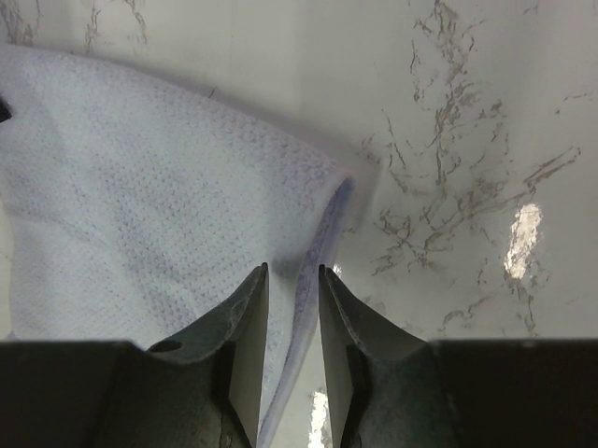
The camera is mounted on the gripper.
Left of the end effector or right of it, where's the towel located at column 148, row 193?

left

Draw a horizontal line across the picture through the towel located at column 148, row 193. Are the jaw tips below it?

yes

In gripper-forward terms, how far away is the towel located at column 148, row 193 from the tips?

2.5 inches

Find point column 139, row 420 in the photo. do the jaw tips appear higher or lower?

higher

